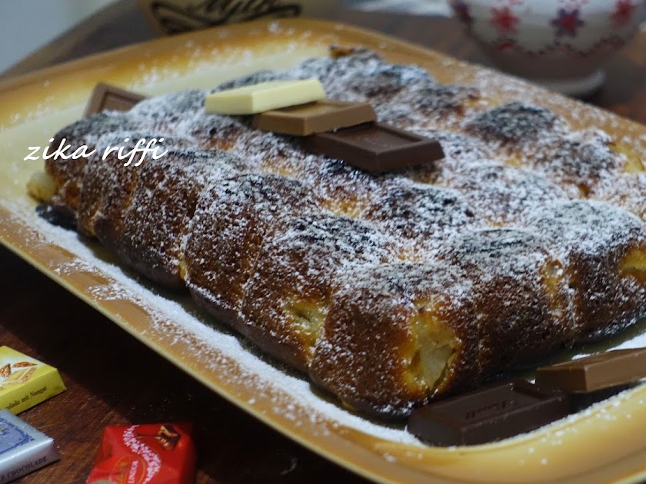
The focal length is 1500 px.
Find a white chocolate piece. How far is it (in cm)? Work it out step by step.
Location: (264, 97)
Endpoints: (204, 105), (323, 88)
Apparent size = sqrt((323 - 204)**2 + (105 - 88)**2) = 120 px
Actual size ~ 3.6 cm
Distance = focal length * actual size / apparent size = 1500 * 3.6 / 120 = 45.0 cm
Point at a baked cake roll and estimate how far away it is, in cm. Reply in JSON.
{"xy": [398, 232], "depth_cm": 39.6}
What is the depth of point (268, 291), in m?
0.385
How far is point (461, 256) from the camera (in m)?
0.380
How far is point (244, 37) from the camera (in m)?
0.571
